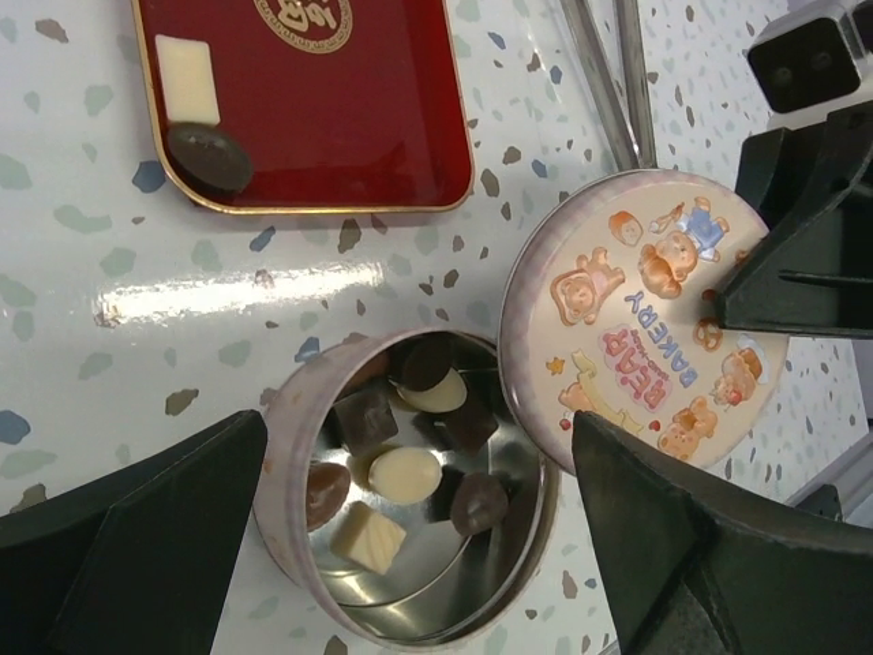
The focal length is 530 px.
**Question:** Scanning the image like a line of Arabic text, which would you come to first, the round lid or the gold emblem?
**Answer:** The round lid.

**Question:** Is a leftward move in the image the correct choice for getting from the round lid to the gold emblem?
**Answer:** Yes.

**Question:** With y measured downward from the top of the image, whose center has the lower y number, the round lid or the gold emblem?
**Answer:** The gold emblem.

